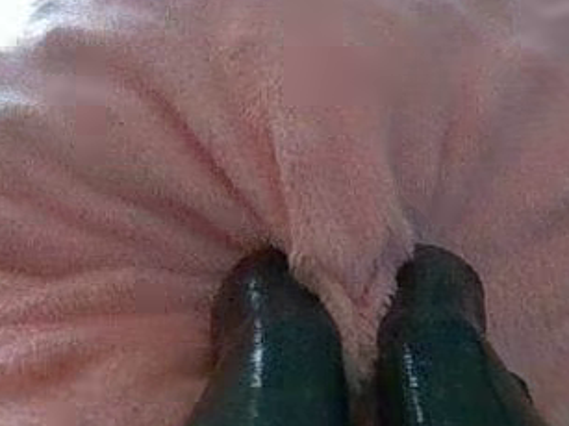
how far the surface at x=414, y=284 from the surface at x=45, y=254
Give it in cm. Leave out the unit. 5.5
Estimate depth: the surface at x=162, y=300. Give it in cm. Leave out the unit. 10.2
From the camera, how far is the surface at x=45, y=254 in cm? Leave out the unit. 10.9
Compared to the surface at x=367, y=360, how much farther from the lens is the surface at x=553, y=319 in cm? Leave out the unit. 2.4
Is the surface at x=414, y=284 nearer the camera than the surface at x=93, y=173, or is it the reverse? surface at x=414, y=284
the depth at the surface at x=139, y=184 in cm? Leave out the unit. 10.8
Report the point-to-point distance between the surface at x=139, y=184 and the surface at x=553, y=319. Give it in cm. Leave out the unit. 6.0
